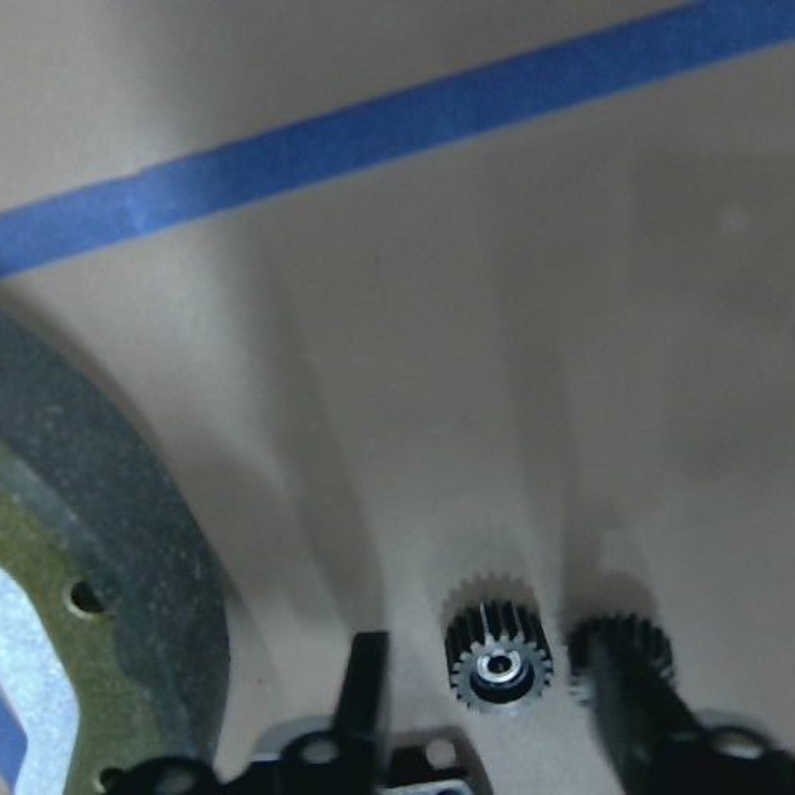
Distance, please: fingertips to the small black toothed bearing gear at pixel (499, 658). Answer: 0.005 meters
